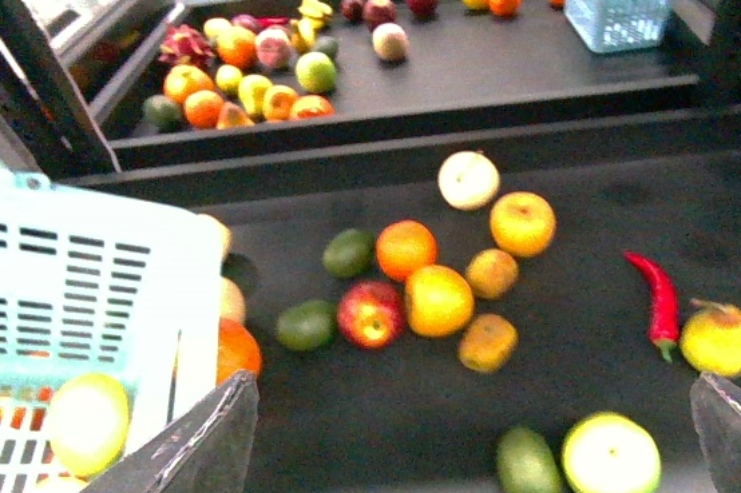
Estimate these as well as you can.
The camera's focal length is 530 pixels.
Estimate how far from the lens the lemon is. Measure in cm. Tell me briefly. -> Approximately 41.9 centimetres.
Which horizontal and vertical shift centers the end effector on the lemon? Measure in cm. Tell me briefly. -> Translate 28.0 centimetres to the left and 24.3 centimetres down.
